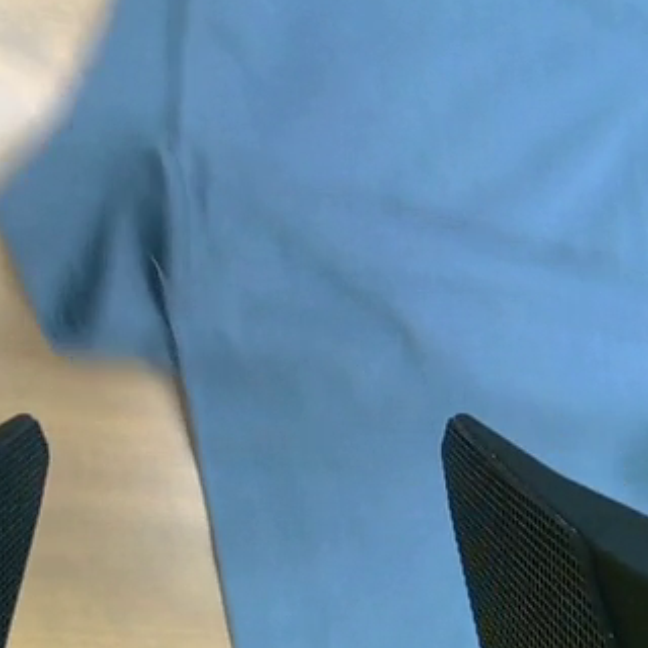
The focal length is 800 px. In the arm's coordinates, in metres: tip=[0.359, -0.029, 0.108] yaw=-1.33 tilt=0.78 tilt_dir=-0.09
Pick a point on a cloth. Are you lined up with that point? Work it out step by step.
Cloth: pixel (521, 132)
Where the gripper would land if it went straight down: (153, 340)
Offset right in the picture ≈ 0.126 m
Offset up in the picture ≈ 0.065 m
Picture right, in the arm's axes = (cos(yaw), sin(yaw)) = (cos(-1.33), sin(-1.33)) = (0.238, -0.971)
Picture up, in the arm's axes = (-sin(yaw), cos(yaw)) = (0.971, 0.238)
Move = offset right * picture right + offset up * picture up = 0.126 * (0.238, -0.971) + 0.065 * (0.971, 0.238) = (0.093, -0.107) m
New position = tip + move = (0.359, -0.029) + (0.093, -0.107) = (0.452, -0.136) m
Length of the move = sqrt(0.093^2 + (-0.107)^2) = 0.142 m
Lined up (within 0.02 m)? 0.142 >= 0.02, so no
